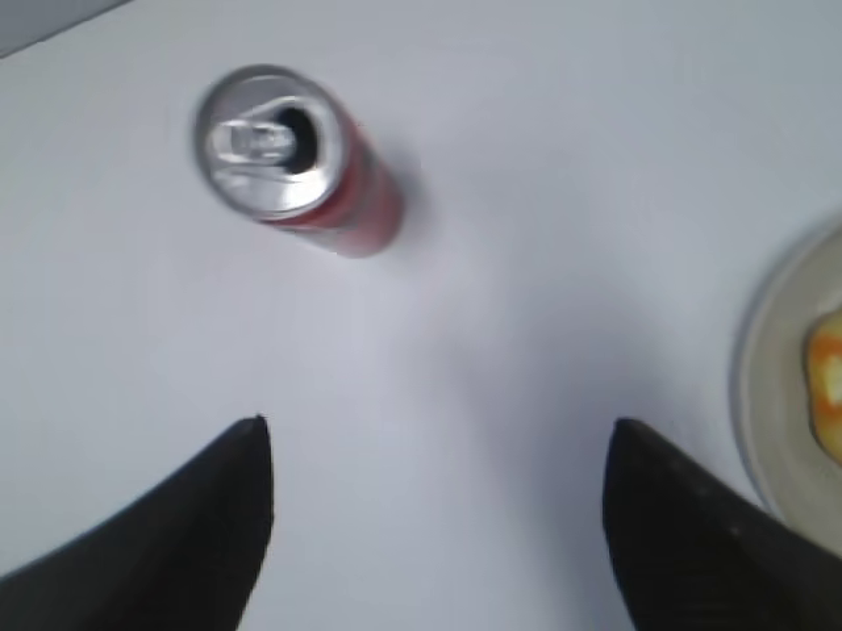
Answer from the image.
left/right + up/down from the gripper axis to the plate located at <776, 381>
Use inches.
6.6 inches to the right / 3.1 inches down
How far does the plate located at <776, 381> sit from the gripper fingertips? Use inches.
10.0 inches
